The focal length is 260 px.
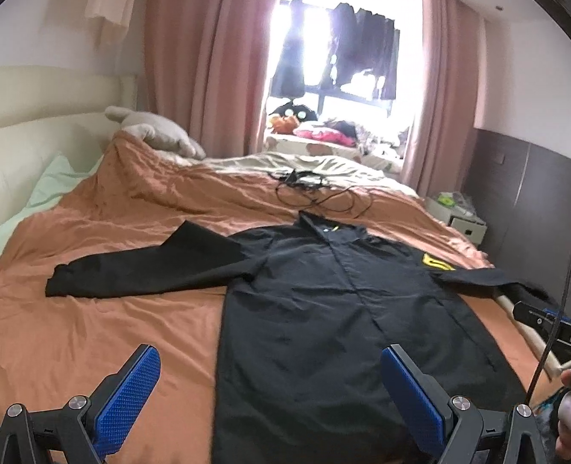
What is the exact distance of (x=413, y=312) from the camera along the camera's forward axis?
47.4 centimetres

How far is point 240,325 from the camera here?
1.285 feet

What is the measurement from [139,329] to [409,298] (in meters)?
0.535

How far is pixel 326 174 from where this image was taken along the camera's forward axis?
1349 millimetres

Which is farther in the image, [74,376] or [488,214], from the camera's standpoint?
[488,214]

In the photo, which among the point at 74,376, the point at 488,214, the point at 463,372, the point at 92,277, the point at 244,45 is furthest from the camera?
the point at 488,214

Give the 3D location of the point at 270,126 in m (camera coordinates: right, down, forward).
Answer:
(-0.108, -0.851, 2.007)

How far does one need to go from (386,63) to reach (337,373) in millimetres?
2315

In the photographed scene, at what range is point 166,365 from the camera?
300mm

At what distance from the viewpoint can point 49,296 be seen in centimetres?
35.9

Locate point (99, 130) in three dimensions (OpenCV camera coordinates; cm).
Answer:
(-90.3, -54.9, 100.8)

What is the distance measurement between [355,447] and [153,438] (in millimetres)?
236

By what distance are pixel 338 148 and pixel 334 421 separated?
5.909 feet

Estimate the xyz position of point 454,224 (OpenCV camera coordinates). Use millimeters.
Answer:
(1150, -90, 1534)

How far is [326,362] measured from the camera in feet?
1.142

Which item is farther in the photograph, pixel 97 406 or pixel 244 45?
pixel 244 45

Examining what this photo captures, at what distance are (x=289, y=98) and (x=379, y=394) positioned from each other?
6.981ft

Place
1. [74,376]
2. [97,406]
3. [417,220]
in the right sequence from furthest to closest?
1. [417,220]
2. [74,376]
3. [97,406]

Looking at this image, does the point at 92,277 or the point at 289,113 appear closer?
the point at 92,277

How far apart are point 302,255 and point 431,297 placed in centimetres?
33.7

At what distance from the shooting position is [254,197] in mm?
932

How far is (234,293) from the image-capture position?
46.5 cm

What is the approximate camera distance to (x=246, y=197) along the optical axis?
0.914 meters
